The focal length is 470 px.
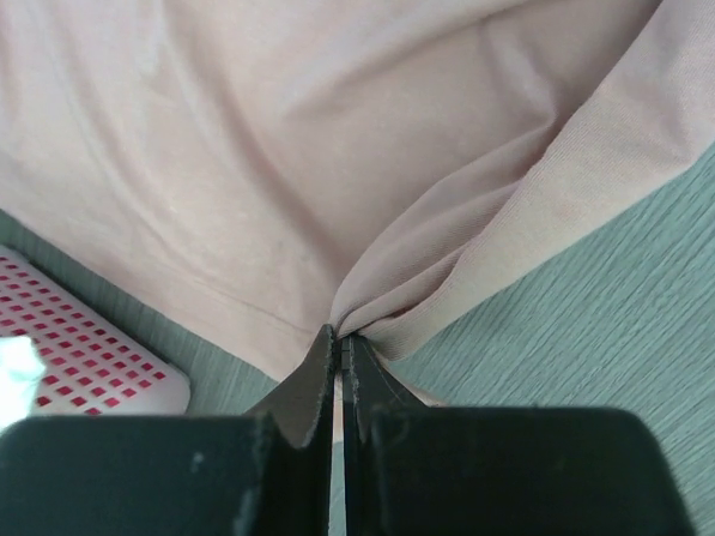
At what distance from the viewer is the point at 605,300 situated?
0.204 m

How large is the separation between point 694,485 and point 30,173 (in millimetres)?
424

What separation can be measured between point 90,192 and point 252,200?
125mm

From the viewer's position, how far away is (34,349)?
0.706 feet

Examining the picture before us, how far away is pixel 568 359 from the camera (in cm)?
22.0

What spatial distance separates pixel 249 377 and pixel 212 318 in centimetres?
4.5

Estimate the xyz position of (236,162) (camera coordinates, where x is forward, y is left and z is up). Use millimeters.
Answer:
(244, 63, 54)

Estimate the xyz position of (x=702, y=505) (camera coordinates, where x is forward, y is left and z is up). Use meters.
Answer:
(0.220, -0.164, -0.113)

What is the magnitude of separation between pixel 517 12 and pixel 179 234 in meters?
0.210

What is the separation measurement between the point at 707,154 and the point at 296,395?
6.94 inches

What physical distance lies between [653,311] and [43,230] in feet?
1.228

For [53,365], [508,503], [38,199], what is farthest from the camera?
[38,199]

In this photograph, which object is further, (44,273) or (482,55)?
(44,273)

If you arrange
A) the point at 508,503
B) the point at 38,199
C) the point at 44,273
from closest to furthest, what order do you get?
the point at 508,503, the point at 38,199, the point at 44,273

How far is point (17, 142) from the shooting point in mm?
307

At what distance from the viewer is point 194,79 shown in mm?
239

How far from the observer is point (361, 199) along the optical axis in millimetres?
228

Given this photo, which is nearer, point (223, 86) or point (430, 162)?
point (430, 162)

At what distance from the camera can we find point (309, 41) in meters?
0.210

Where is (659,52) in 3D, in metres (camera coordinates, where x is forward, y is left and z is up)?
(0.157, -0.100, 0.072)

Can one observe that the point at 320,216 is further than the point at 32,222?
No

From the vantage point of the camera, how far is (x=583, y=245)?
0.200m

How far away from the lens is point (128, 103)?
26.2cm
